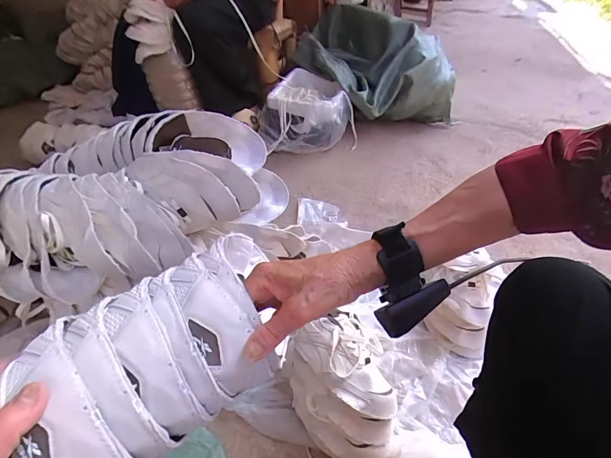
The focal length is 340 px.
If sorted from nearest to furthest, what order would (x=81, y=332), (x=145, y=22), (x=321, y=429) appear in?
1. (x=81, y=332)
2. (x=321, y=429)
3. (x=145, y=22)

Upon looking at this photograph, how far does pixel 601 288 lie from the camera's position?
0.380 m

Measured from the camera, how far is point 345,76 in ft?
4.215

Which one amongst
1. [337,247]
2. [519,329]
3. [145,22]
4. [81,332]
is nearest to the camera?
[81,332]

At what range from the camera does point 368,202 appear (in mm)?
1059

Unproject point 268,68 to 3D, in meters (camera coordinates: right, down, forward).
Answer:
(-0.133, -0.582, 1.251)

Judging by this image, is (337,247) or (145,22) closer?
(337,247)

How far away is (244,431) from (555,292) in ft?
1.672

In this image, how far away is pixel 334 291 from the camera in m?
0.286

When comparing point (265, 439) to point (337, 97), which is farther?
point (337, 97)

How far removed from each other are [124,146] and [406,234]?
53.0cm

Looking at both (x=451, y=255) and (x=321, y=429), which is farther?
(x=321, y=429)

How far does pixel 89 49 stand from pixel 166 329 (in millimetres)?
1866

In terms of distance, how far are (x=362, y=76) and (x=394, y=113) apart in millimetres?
218

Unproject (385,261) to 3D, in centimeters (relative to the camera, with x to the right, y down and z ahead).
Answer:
(6.8, 2.8, 29.4)

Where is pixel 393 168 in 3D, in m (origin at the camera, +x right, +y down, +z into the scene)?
(0.302, -0.209, 1.188)

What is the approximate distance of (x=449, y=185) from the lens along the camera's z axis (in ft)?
3.814

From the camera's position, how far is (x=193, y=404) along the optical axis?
27.0 centimetres

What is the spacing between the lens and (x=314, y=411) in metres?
0.540

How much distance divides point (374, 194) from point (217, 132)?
58.1cm

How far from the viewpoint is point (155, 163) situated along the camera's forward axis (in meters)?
0.487

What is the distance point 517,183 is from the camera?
28.9 cm

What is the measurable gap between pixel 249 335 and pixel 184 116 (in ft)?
1.560
